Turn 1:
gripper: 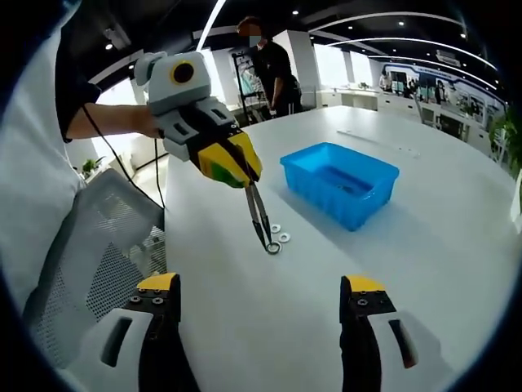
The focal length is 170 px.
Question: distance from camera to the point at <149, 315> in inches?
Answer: 2.9 inches

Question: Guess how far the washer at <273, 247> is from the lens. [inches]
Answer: 8.1 inches

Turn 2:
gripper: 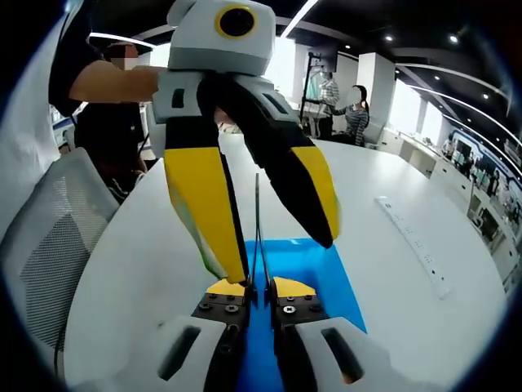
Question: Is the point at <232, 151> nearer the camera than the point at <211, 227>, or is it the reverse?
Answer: The point at <211, 227>

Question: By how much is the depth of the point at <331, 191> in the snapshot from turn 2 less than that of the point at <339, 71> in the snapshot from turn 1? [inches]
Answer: 143.7 inches

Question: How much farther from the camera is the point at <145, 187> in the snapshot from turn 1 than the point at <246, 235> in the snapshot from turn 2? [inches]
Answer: 87.4 inches

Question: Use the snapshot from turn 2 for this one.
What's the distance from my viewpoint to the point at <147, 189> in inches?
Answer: 12.4 inches

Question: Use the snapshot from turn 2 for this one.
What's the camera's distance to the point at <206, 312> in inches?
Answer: 2.5 inches

